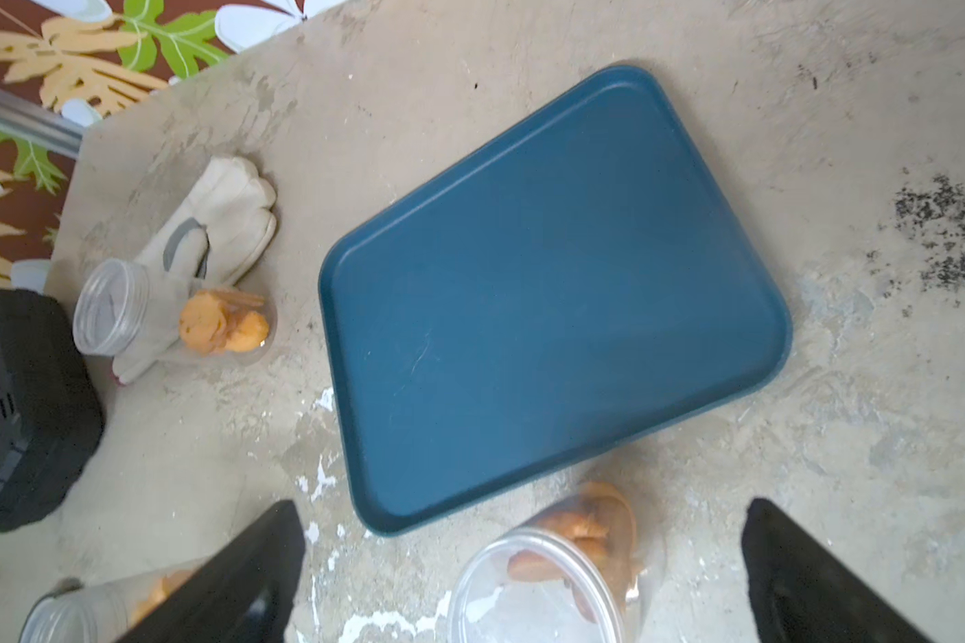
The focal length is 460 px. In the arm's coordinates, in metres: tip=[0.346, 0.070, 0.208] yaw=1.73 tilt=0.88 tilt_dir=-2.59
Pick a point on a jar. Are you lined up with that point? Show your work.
Jar: at (545, 611)
Spot straight below the gripper: (662, 468)
Offset right in the picture: about -0.026 m
Offset up in the picture: about -0.038 m
Picture right, in the arm's axes = (cos(yaw), sin(yaw)) = (cos(1.73), sin(1.73)) = (-0.159, 0.987)
Picture up, in the arm's axes = (-sin(yaw), cos(yaw)) = (-0.987, -0.159)
Move = offset right * picture right + offset up * picture up = -0.026 * (-0.159, 0.987) + (-0.038) * (-0.987, -0.159) = (0.042, -0.020) m
New position = tip + move = (0.346, 0.070) + (0.042, -0.020) = (0.388, 0.050) m
Distance to move = sqrt(0.042^2 + (-0.020)^2) = 0.047 m
Lined up (within 0.02 m)? 0.047 >= 0.02, so no
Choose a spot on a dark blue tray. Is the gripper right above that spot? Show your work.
Dark blue tray: at (554, 305)
Spot straight below the gripper: (662, 468)
Offset right in the picture: about -0.061 m
Offset up in the picture: about 0.094 m
Picture right, in the arm's axes = (cos(yaw), sin(yaw)) = (cos(1.73), sin(1.73)) = (-0.159, 0.987)
Picture up, in the arm's axes = (-sin(yaw), cos(yaw)) = (-0.987, -0.159)
Move = offset right * picture right + offset up * picture up = -0.061 * (-0.159, 0.987) + 0.094 * (-0.987, -0.159) = (-0.083, -0.075) m
New position = tip + move = (0.346, 0.070) + (-0.083, -0.075) = (0.263, -0.005) m
Distance to move = sqrt((-0.083)^2 + (-0.075)^2) = 0.112 m
Lined up (within 0.02 m)? 0.112 >= 0.02, so no
